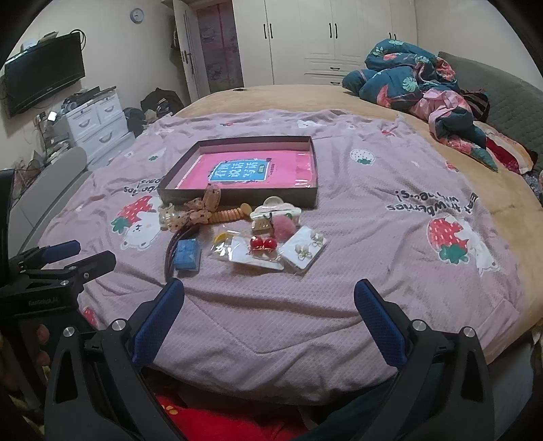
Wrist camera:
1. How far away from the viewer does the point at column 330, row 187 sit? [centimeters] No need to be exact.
38 cm
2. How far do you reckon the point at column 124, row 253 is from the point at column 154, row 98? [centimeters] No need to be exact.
237 cm
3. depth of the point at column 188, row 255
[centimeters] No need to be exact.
26 cm
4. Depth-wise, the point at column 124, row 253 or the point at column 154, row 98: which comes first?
the point at column 124, row 253
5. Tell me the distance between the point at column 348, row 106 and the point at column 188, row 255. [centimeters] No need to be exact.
102 cm
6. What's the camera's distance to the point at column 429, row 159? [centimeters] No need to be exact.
42 cm
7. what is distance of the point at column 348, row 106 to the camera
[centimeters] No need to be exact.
88 cm
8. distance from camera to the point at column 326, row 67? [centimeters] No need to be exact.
201 cm
